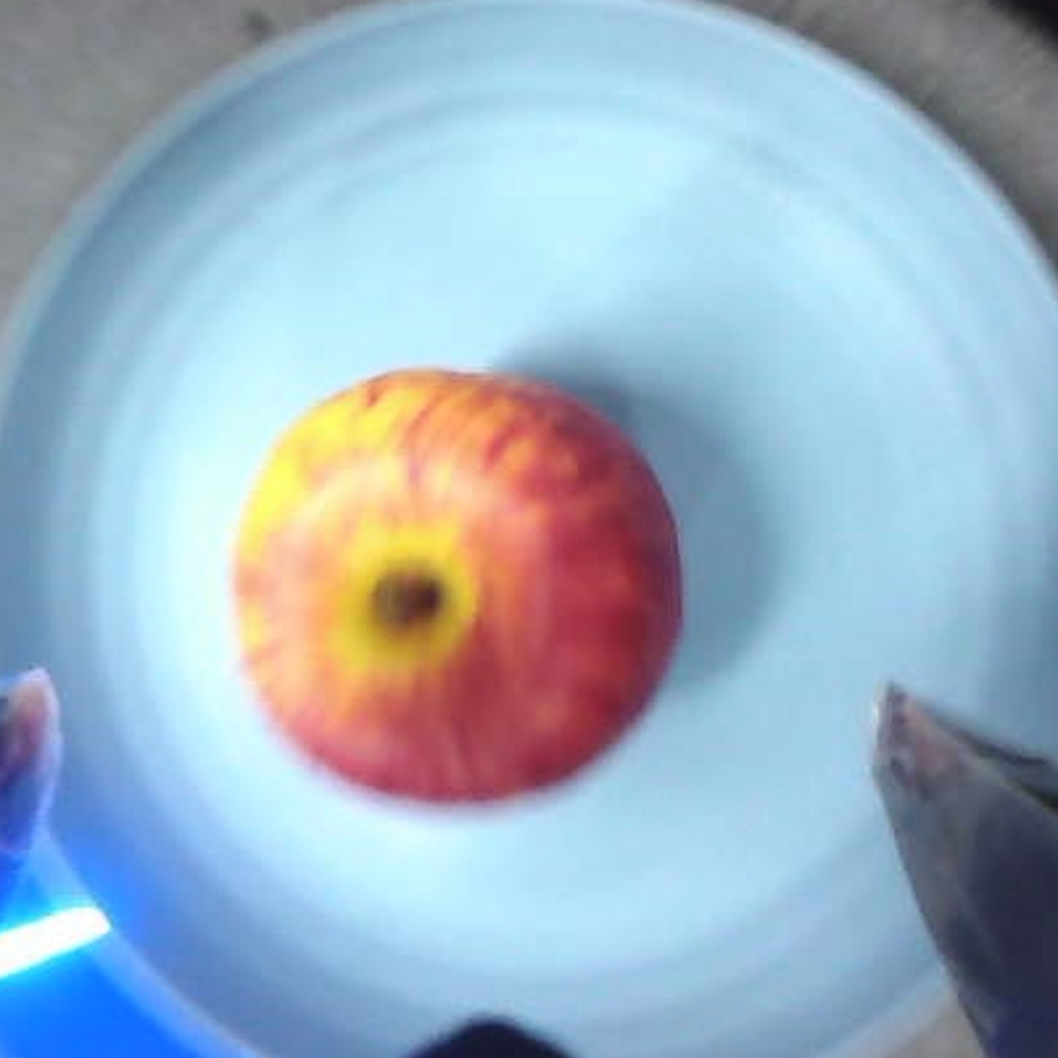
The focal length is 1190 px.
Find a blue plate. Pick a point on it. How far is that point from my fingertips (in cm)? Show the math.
Where the fingertips would meet: pixel (470, 717), depth: about 13.4 cm
Blue plate: pixel (874, 333), depth: about 21.1 cm
Ahead = object depth - fingertip depth = 21.1 - 13.4 = 7.7 cm
Right of the fingertips: about 7.1 cm
Down from the fingertips: about -5.3 cm
Distance = sqrt(ahead^2 + right^2 + down^2) = sqrt(7.7^2 + 7.1^2 + (-5.3)^2) = 11.7 cm
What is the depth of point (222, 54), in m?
0.242
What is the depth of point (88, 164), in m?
0.246
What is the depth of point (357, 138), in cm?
22.2
